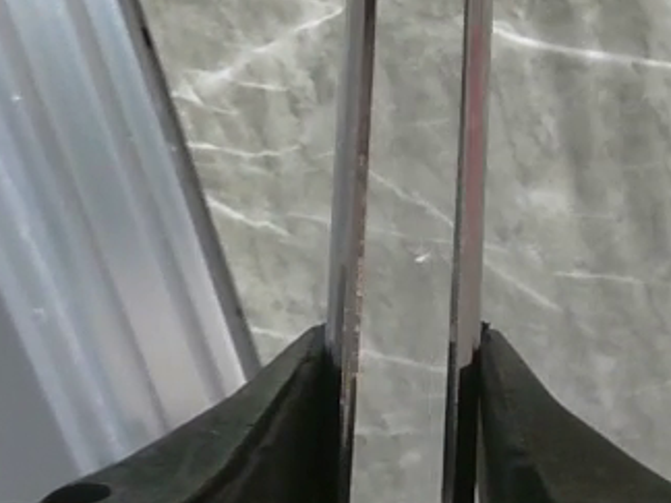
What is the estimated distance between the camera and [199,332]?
328 mm

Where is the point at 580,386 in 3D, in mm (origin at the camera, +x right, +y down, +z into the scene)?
(92, 51, 297)

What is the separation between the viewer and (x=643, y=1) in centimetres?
24.1

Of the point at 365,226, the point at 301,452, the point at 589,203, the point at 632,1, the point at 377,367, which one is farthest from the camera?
the point at 377,367

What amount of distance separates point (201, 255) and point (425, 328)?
8.8cm

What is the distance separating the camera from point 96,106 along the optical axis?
0.984 feet

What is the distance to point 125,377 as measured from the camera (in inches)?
13.52

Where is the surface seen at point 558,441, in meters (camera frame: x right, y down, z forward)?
(0.025, 0.022, 0.090)

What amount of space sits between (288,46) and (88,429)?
7.42 inches

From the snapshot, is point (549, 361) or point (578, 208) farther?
point (549, 361)

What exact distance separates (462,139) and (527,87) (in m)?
0.027

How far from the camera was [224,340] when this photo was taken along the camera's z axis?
1.071ft

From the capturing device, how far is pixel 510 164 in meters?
0.271

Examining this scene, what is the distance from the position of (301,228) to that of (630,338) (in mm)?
126

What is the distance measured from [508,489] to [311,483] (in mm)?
44

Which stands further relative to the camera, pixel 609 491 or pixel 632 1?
pixel 632 1

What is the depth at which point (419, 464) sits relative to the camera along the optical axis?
32.9cm

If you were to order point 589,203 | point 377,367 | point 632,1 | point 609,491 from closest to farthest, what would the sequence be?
1. point 609,491
2. point 632,1
3. point 589,203
4. point 377,367

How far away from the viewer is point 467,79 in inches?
10.18

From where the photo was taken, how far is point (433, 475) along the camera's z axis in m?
0.329

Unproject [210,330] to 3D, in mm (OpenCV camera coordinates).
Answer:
(-48, 31, 326)

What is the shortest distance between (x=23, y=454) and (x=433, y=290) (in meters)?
0.201

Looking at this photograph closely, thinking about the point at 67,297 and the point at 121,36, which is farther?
the point at 67,297
